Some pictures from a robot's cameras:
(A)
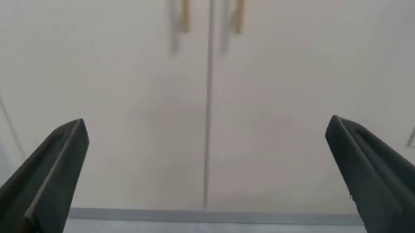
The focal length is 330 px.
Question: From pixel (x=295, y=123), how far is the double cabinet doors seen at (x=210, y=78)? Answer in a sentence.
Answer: The real-world distance between pixel (x=295, y=123) and the double cabinet doors seen at (x=210, y=78) is approximately 19.1 centimetres.

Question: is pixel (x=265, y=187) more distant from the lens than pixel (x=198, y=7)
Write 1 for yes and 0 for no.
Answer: 1

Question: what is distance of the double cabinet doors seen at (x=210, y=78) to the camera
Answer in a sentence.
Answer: Looking through the camera, the double cabinet doors seen at (x=210, y=78) are about 58.0 centimetres away.

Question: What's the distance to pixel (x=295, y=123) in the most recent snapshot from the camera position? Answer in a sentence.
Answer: The scene depth at pixel (x=295, y=123) in the most recent snapshot is 63.7 centimetres.

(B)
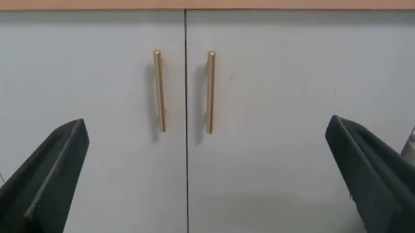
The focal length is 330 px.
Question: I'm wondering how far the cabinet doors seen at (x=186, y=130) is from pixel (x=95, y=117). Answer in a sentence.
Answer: The estimated distance from the cabinet doors seen at (x=186, y=130) to pixel (x=95, y=117) is 16.5 centimetres.

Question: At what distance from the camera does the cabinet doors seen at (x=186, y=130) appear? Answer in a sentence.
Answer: The camera is separated from the cabinet doors seen at (x=186, y=130) by 58.6 centimetres.

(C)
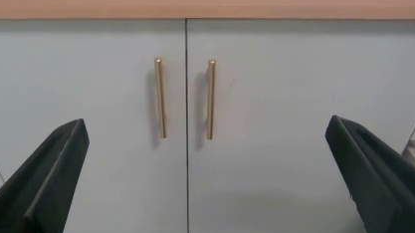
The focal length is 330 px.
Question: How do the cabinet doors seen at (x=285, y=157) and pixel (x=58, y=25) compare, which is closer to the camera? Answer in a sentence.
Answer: Between the cabinet doors seen at (x=285, y=157) and pixel (x=58, y=25), the one more in the foreground is pixel (x=58, y=25).

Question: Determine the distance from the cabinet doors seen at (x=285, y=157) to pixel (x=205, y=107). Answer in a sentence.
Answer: Pixel (x=205, y=107) lies at a distance from the cabinet doors seen at (x=285, y=157) of about 19.3 centimetres.

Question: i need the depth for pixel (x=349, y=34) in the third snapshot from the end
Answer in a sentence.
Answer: Pixel (x=349, y=34) in the third snapshot from the end lies at roughly 54.3 centimetres from the camera.

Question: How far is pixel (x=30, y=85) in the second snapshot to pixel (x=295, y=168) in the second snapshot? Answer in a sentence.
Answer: Measured in 3D, the distance from pixel (x=30, y=85) in the second snapshot to pixel (x=295, y=168) in the second snapshot is 50.8 centimetres.

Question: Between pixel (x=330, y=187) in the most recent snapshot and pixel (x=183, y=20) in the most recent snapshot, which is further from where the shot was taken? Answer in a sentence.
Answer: Measured from the camera, the farther of pixel (x=183, y=20) in the most recent snapshot and pixel (x=330, y=187) in the most recent snapshot is pixel (x=330, y=187) in the most recent snapshot.

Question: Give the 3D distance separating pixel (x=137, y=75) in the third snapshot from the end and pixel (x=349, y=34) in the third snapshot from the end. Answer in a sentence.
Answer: The actual distance between pixel (x=137, y=75) in the third snapshot from the end and pixel (x=349, y=34) in the third snapshot from the end is close to 35.5 centimetres.

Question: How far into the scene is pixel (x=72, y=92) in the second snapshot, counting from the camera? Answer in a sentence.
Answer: The image puts pixel (x=72, y=92) in the second snapshot at a depth of 53.8 centimetres.

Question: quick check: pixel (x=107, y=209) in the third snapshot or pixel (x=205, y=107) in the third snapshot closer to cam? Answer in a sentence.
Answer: In the depth comparison of pixel (x=107, y=209) in the third snapshot and pixel (x=205, y=107) in the third snapshot, the closer one is pixel (x=205, y=107) in the third snapshot.

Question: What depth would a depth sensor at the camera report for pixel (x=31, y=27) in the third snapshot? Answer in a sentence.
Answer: Relative to the camera, pixel (x=31, y=27) in the third snapshot sits at a depth of 47.3 centimetres.

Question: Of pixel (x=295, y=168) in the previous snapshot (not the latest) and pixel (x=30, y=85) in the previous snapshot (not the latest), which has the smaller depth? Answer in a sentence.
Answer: Between pixel (x=295, y=168) in the previous snapshot (not the latest) and pixel (x=30, y=85) in the previous snapshot (not the latest), the lens is nearest to pixel (x=30, y=85) in the previous snapshot (not the latest).

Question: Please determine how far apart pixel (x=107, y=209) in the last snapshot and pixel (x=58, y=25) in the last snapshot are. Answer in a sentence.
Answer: Pixel (x=107, y=209) in the last snapshot and pixel (x=58, y=25) in the last snapshot are 41.7 centimetres apart.

